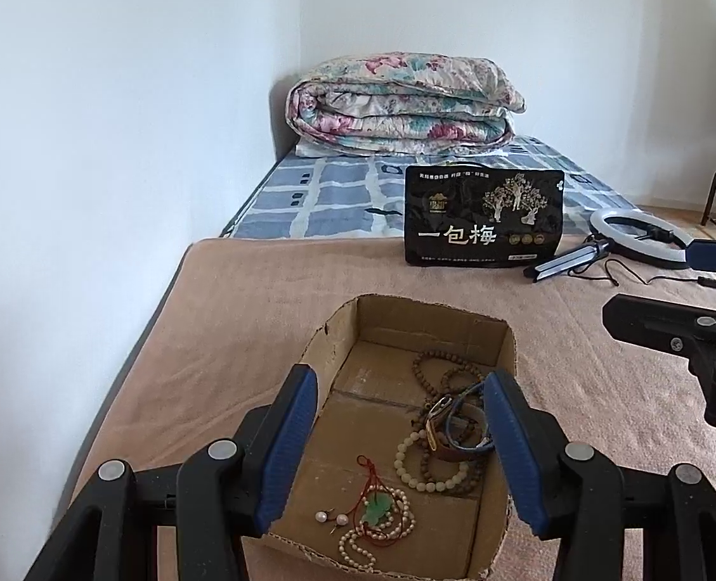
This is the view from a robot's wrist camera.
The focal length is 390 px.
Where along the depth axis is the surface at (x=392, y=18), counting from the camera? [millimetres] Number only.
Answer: 1317
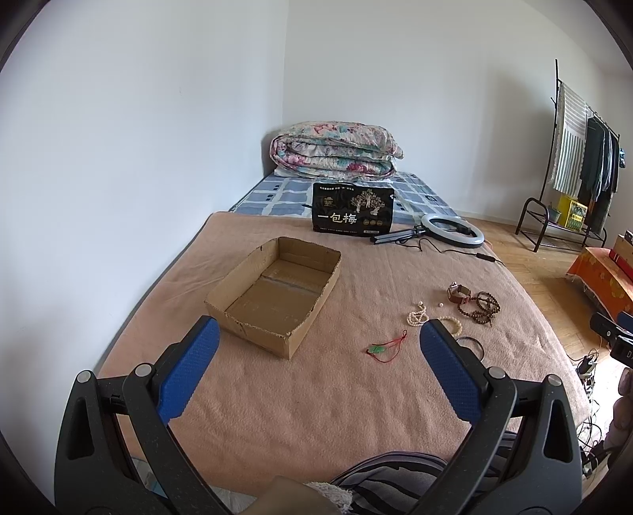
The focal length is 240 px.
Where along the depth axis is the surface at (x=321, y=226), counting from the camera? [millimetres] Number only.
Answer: 727
